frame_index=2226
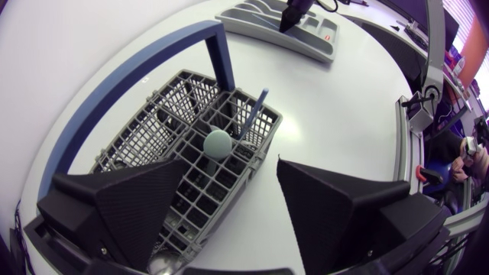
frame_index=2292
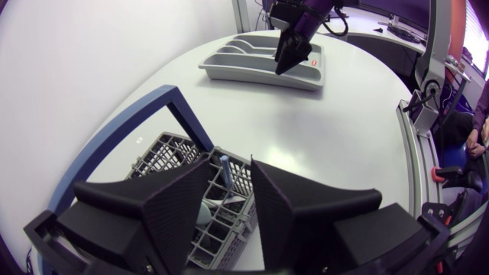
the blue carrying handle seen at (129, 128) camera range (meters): 0.09
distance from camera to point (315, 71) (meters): 0.43
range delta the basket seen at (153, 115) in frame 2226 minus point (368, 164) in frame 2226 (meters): -0.07
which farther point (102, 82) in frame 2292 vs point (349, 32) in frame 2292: point (349, 32) in frame 2292
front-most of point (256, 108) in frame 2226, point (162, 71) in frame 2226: point (256, 108) in frame 2226
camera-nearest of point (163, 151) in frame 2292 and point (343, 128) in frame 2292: point (163, 151) in frame 2292
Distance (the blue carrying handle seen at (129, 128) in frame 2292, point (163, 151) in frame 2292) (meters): 0.12
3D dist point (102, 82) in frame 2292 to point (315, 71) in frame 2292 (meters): 0.71
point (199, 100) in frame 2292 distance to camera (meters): 0.46
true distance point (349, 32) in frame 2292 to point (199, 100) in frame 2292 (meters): 0.94
